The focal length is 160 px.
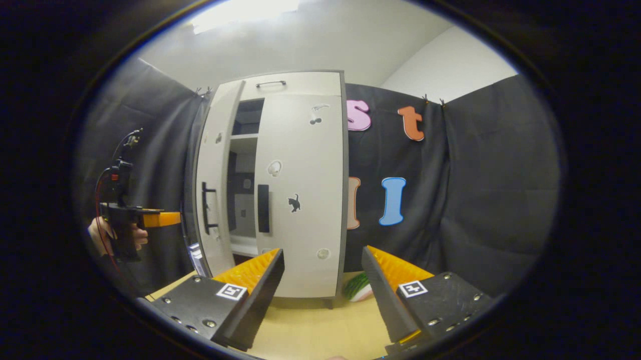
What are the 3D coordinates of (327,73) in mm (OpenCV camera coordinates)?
(26, -497, 490)

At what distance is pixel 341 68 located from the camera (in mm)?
1734

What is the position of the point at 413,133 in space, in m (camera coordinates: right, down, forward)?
(0.595, -0.366, 0.860)

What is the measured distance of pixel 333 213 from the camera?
0.462 metres

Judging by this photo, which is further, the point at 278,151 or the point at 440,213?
the point at 440,213

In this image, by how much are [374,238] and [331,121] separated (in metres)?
0.754

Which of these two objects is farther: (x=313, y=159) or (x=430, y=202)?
(x=430, y=202)

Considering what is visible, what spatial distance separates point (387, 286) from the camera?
75 mm

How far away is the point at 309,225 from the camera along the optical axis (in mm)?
455

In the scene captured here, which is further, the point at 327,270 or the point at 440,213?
the point at 440,213

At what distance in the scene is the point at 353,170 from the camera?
0.835m

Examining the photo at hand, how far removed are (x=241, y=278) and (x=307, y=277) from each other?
1.520 feet

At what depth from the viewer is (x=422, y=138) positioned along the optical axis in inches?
34.05

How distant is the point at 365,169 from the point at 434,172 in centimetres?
49.6

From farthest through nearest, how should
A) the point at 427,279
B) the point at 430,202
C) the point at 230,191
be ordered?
1. the point at 430,202
2. the point at 230,191
3. the point at 427,279

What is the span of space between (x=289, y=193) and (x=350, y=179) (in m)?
0.459

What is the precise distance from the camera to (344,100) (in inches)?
18.70

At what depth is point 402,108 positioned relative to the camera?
2.836 ft

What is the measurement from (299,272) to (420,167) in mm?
929

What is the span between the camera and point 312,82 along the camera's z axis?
48.1 centimetres

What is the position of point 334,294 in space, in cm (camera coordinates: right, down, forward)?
(4.8, 46.8, 46.0)

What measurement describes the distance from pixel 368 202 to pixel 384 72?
2.327 meters

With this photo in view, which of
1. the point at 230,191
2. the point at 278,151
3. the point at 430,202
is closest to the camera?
the point at 278,151
